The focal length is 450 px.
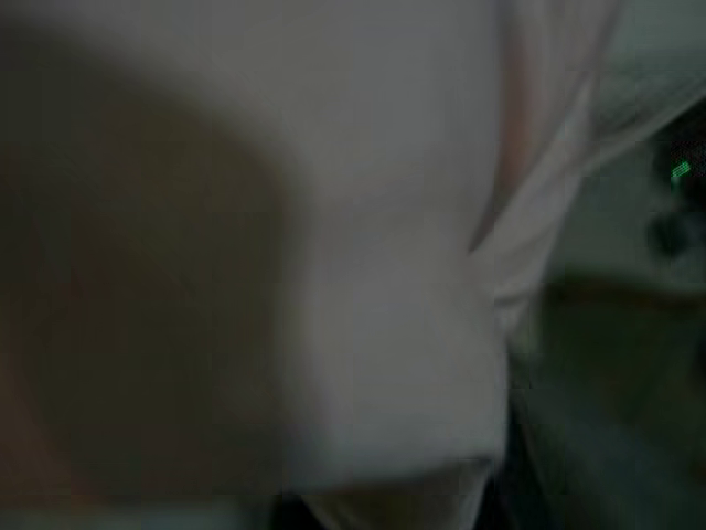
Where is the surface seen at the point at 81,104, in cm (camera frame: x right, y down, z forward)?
(-4.2, -2.5, 6.9)

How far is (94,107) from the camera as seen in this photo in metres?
0.07

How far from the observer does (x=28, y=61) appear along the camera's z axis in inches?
2.69

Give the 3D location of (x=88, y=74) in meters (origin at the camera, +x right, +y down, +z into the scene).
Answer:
(-0.041, -0.029, 0.069)

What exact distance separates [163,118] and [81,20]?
2.0 cm

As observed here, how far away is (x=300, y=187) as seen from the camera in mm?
69

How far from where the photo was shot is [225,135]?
7.1 centimetres

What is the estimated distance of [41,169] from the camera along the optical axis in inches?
2.65

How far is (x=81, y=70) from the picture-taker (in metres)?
0.07

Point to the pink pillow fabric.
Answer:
(330, 222)

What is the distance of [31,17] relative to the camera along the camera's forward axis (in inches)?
2.69

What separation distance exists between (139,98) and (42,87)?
0.01m

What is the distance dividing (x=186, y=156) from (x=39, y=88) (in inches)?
0.95

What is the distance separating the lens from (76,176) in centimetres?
6.8
